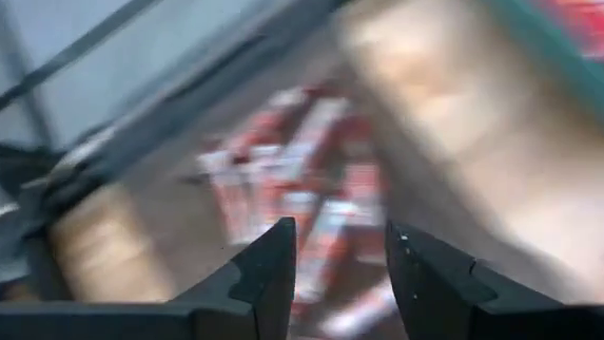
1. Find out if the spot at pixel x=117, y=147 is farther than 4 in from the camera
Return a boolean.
true
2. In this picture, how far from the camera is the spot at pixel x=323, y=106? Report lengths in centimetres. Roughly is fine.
Roughly 23 cm from the viewpoint.
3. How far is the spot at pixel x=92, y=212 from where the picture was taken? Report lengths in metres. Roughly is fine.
Roughly 0.26 m from the viewpoint.
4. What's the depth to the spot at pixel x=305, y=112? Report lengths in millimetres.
Estimated at 234 mm.
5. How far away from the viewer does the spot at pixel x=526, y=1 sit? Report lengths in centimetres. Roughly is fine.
It's about 18 cm away.
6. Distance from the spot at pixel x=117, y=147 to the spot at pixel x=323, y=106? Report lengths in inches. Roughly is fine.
~6 in
